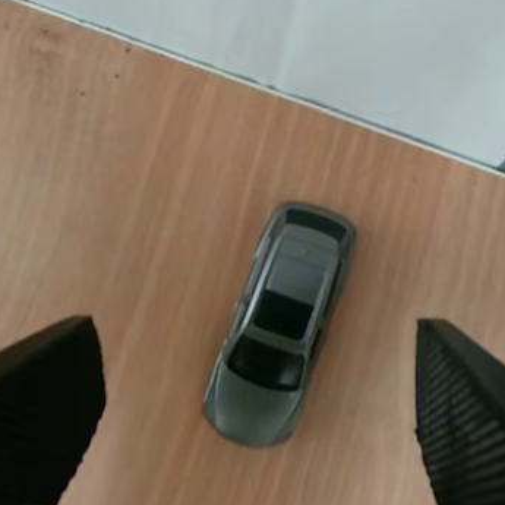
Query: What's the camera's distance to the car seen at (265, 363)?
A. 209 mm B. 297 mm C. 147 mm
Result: C
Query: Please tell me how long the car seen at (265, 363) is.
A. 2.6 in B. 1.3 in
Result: A
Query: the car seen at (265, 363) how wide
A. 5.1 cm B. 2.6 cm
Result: B
